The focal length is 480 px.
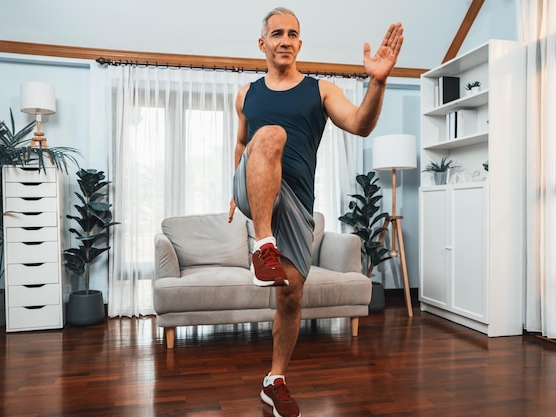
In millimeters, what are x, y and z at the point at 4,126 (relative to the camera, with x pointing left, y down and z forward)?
(2170, -651, 3782)

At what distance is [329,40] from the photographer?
4.59 meters

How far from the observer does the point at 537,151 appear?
346cm

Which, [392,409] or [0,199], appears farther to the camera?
[0,199]

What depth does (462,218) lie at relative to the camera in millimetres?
3752

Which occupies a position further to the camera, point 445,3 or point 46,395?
point 445,3

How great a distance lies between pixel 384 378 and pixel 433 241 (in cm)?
182

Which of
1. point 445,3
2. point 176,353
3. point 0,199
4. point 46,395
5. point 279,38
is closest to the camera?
point 279,38

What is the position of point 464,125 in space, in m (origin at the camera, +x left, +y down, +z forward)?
(-1.59, -0.71, 4.15)

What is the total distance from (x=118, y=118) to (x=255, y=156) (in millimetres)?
2826

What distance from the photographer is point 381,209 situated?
4986mm

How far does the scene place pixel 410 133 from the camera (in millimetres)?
5086

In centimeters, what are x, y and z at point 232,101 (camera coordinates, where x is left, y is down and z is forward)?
(42, -99, 444)

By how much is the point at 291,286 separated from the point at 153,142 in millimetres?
2698

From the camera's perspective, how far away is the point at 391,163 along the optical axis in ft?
13.9

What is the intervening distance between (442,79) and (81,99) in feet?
10.5

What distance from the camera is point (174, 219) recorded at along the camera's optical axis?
397 cm

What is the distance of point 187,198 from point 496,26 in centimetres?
321

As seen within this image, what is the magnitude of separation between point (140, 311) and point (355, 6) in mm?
3345

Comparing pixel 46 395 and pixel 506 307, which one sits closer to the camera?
pixel 46 395

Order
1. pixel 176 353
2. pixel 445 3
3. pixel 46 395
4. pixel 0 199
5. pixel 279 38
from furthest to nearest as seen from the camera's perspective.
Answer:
pixel 445 3, pixel 0 199, pixel 176 353, pixel 46 395, pixel 279 38

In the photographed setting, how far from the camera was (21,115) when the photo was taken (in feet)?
13.7

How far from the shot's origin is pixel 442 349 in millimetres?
3130
